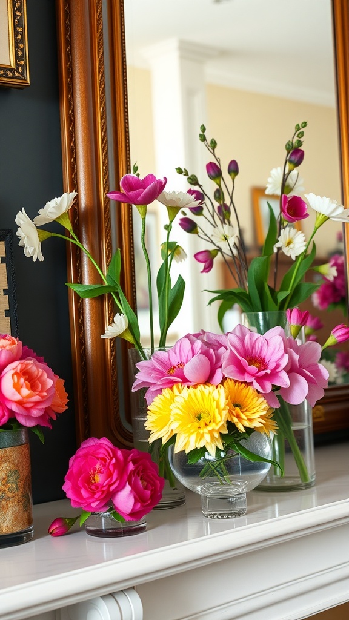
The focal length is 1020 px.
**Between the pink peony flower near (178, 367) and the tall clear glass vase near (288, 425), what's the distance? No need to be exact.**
1 foot

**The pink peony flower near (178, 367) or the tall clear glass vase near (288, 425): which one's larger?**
The tall clear glass vase

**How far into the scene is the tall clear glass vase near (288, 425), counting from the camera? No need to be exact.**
5 feet

